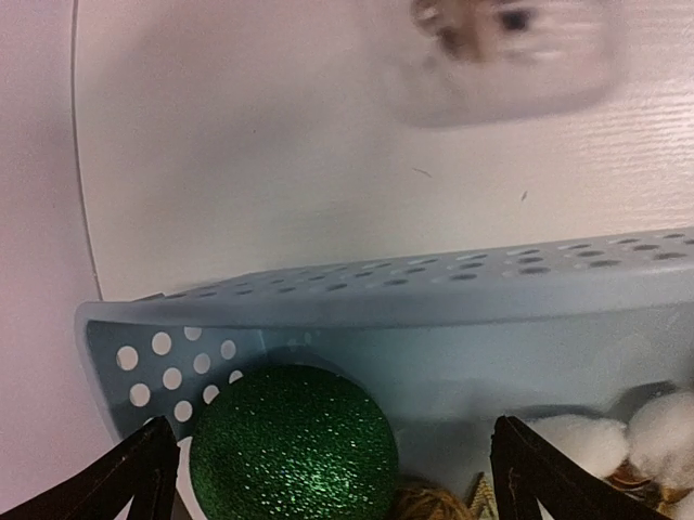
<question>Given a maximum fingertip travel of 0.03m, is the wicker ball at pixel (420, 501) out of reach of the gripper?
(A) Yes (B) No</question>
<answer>(A) Yes</answer>
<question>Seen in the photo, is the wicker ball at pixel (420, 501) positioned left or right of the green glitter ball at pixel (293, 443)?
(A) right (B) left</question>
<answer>(A) right</answer>
